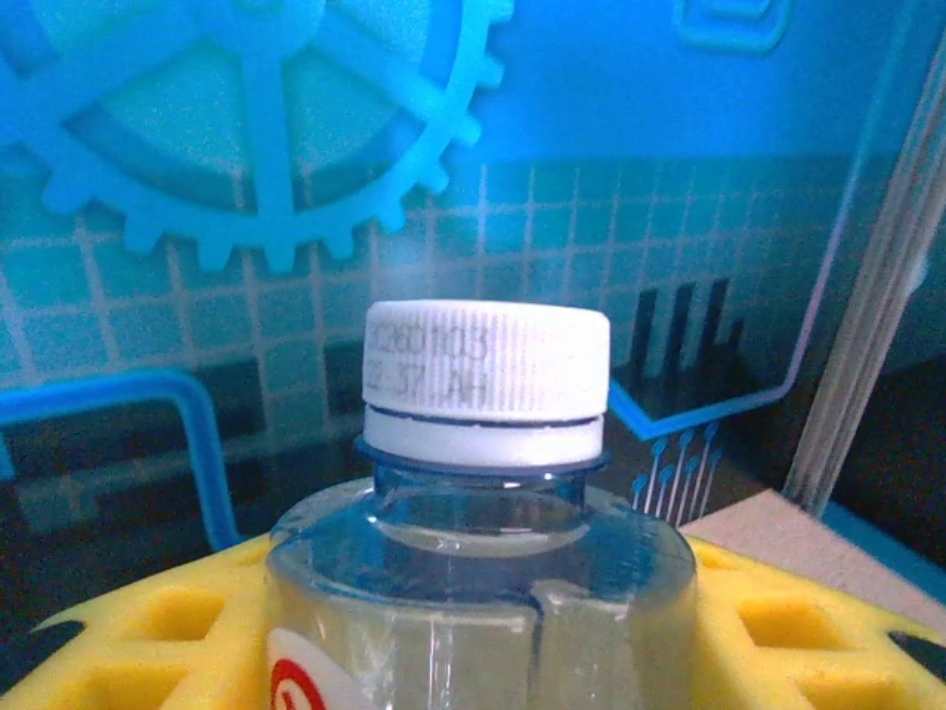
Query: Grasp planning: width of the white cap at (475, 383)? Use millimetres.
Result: 19 mm.
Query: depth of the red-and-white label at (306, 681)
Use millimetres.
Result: 60 mm.
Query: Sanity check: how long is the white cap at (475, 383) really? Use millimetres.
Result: 31 mm.
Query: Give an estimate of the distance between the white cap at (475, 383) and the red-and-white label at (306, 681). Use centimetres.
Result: 3.7 cm.
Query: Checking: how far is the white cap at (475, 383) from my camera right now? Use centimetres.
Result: 6.8 cm.
